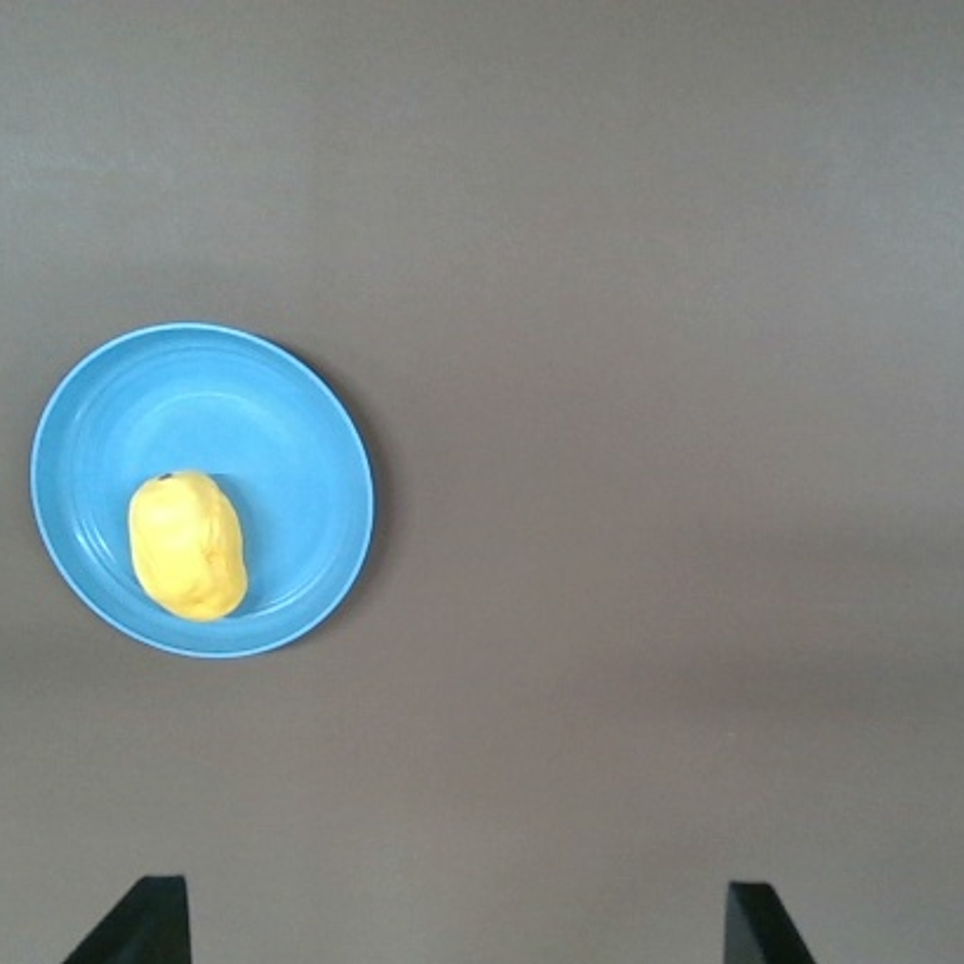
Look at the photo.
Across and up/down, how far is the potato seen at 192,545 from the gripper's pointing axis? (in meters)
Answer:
0.174 meters to the left, 0.032 meters up
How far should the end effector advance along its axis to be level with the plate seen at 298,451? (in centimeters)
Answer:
39.1 centimeters
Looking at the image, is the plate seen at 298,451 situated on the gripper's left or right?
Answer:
left
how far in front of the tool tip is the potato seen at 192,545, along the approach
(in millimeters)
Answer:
356 millimeters
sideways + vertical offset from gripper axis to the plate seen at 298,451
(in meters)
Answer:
0.121 meters to the left, 0.085 meters up
